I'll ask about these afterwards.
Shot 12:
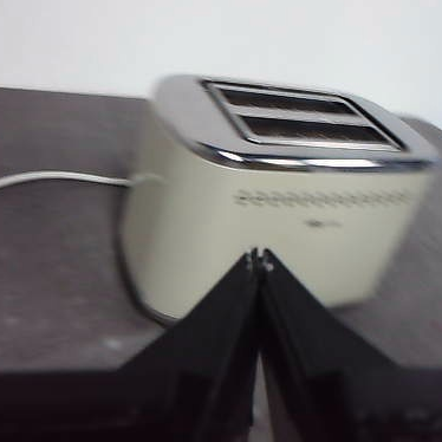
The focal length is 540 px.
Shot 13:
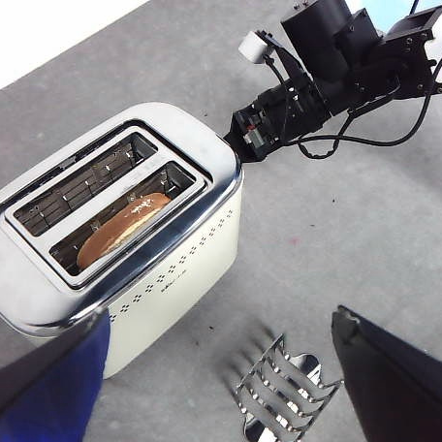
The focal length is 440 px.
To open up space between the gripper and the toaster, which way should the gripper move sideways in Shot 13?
Right
